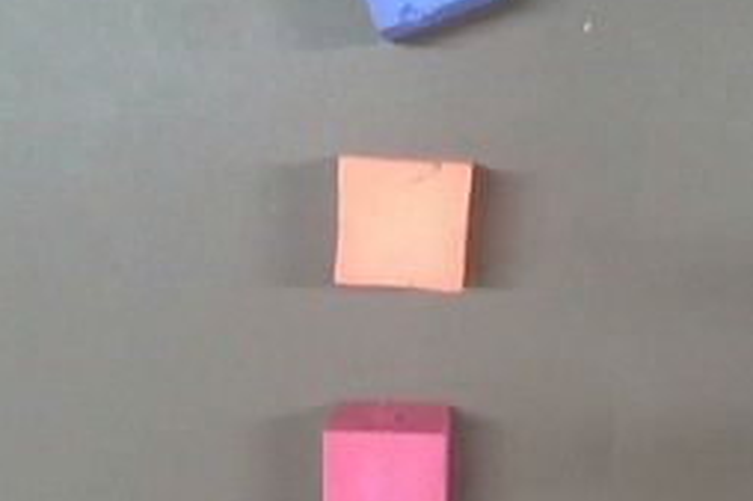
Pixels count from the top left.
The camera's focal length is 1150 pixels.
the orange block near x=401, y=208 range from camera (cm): 54.3
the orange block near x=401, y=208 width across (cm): 6.0
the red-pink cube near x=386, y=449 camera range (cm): 55.8
